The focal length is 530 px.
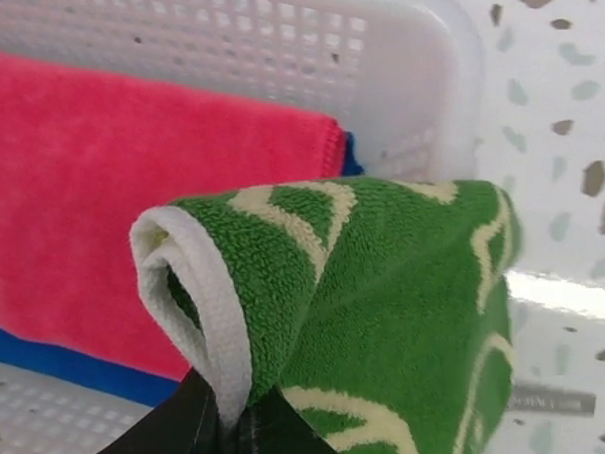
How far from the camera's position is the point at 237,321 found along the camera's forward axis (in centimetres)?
9.9

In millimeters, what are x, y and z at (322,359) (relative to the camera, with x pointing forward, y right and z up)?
(161, 6, -41)

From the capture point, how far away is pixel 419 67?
0.761 ft

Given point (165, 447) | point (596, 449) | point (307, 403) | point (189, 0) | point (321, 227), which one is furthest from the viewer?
point (596, 449)

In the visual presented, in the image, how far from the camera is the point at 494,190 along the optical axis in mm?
217

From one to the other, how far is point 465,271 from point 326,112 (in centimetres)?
13.7

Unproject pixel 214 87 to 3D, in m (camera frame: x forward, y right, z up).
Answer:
(0.310, -0.051, 0.080)

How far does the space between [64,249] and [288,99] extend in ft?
0.49

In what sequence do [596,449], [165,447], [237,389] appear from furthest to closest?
[596,449]
[237,389]
[165,447]

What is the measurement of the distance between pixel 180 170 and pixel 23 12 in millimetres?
117

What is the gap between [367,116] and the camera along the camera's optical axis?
28.6cm

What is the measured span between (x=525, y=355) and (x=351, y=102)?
0.569 ft

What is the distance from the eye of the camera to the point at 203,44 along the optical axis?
27.1cm

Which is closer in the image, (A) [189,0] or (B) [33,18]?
(A) [189,0]

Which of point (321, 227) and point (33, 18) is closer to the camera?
point (321, 227)

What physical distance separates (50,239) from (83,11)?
12.0 cm

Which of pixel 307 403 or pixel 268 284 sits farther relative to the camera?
pixel 307 403

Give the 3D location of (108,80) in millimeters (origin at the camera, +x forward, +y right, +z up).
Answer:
(293, -108, 81)

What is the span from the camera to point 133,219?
28.4 centimetres

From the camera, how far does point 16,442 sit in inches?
10.32

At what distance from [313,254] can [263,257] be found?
0.02 meters

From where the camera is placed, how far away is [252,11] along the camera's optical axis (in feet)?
0.79

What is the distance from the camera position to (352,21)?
23.2cm
